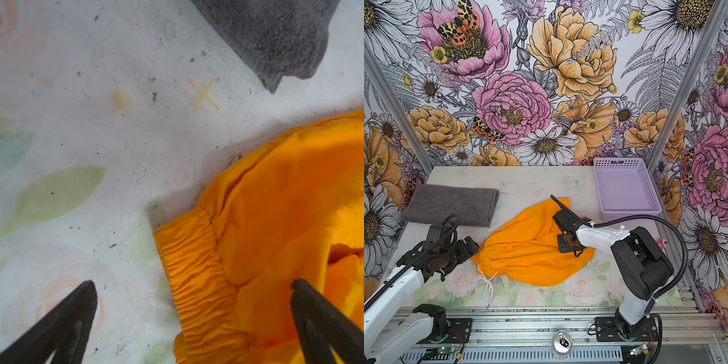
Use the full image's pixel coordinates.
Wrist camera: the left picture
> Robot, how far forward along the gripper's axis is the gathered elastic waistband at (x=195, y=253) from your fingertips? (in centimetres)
5.1
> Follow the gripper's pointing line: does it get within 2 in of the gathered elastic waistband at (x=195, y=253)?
Yep.
